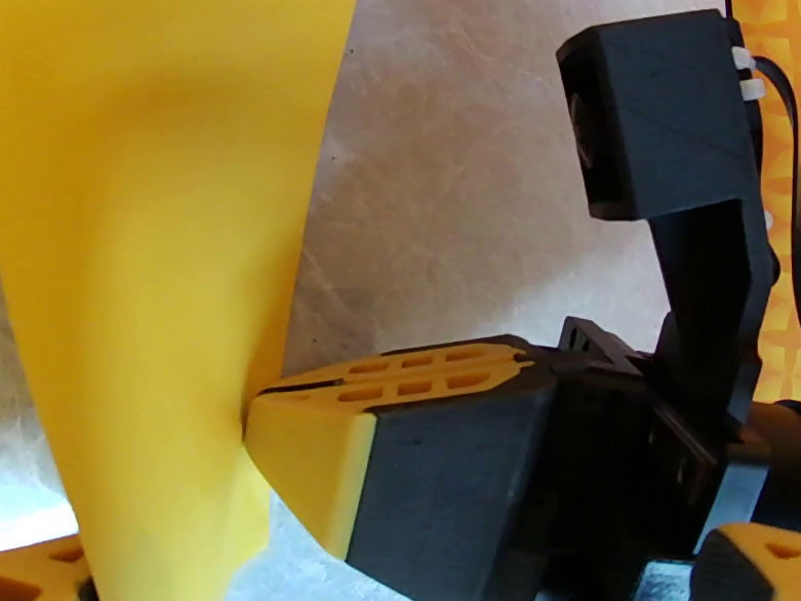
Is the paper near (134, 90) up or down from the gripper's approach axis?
Up
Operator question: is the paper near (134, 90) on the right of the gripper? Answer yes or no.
No
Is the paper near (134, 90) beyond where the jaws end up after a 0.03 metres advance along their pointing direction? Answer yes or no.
Yes
